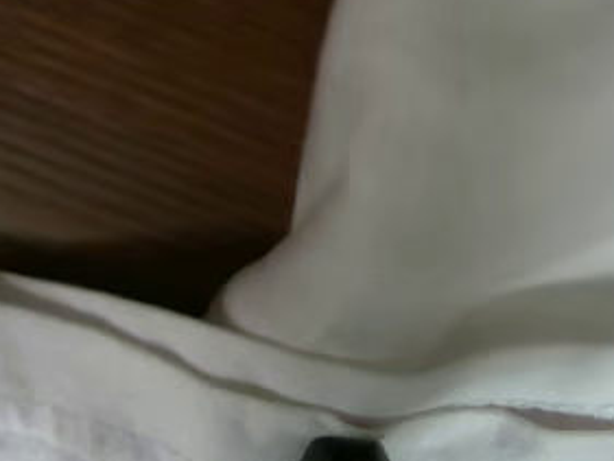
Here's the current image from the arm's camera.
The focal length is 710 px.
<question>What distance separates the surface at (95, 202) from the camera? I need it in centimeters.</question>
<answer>The camera is 10.1cm from the surface at (95, 202).</answer>
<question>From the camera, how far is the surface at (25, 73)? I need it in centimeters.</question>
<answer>About 9.9cm.</answer>
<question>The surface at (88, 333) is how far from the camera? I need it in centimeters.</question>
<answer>10.2cm.</answer>
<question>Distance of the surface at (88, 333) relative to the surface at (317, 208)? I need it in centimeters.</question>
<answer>Roughly 3.7cm.</answer>
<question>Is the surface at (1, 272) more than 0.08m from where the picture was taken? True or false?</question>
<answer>True</answer>
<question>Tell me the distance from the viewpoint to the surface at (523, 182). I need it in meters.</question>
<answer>Approximately 0.094m.</answer>
